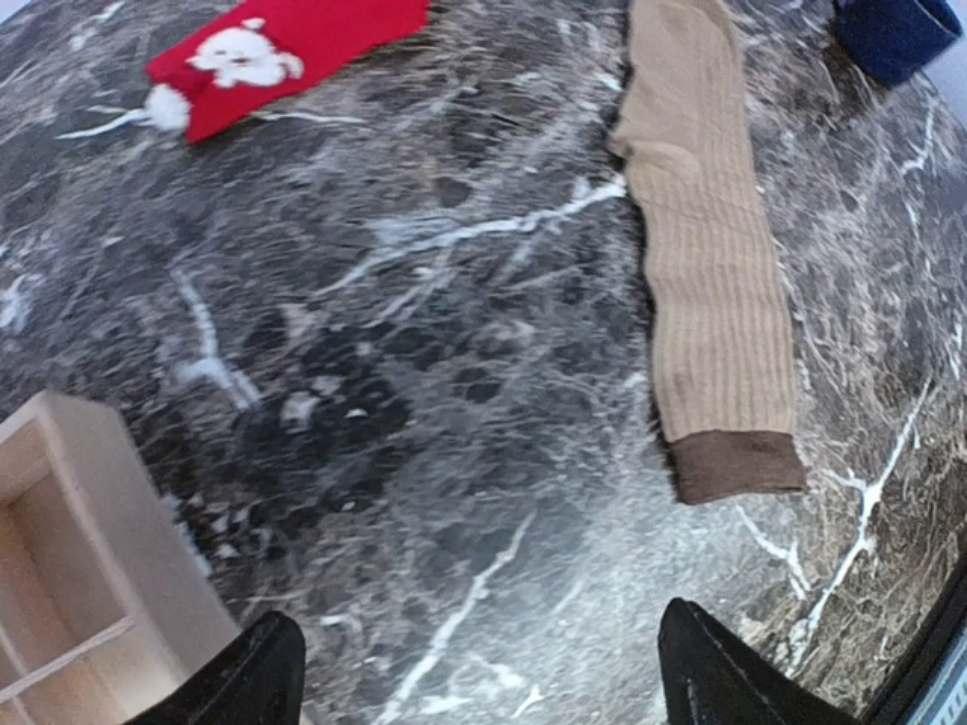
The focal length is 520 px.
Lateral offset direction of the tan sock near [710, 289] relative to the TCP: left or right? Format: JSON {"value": "right"}
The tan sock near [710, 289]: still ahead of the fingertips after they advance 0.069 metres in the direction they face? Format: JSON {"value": true}
